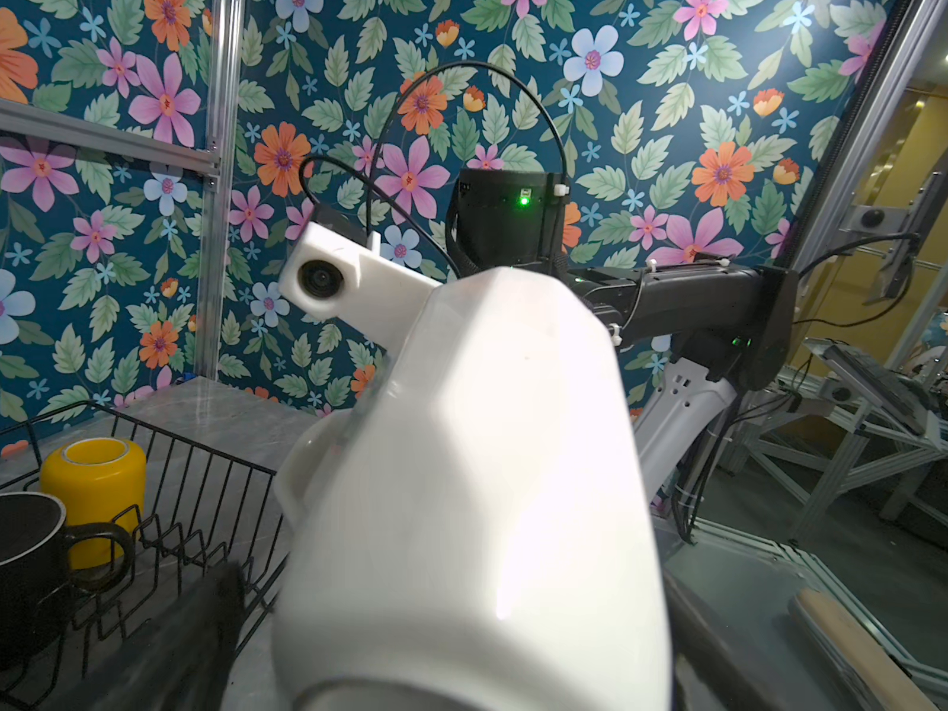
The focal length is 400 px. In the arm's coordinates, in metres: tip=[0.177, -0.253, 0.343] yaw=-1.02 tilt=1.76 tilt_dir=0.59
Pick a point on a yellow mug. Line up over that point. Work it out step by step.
Yellow mug: at (94, 472)
Going straight down, the gripper lands at: (437, 589)
Offset right in the image ≈ -0.285 m
Offset up in the image ≈ 0.257 m
Image right, in the arm's axes = (cos(yaw), sin(yaw)) = (cos(-1.02), sin(-1.02)) = (0.523, -0.852)
Image up, in the arm's axes = (-sin(yaw), cos(yaw)) = (0.852, 0.523)
Move = offset right · image right + offset up · image up = -0.285 · (0.523, -0.852) + 0.257 · (0.852, 0.523) = (0.070, 0.377) m
Target = tip + move = (0.177, -0.253) + (0.070, 0.377) = (0.247, 0.124) m
Length of the move = √(0.070² + 0.377²) = 0.383 m
Lined up before the move (within 0.02 m)? 0.383 ≥ 0.02, so no
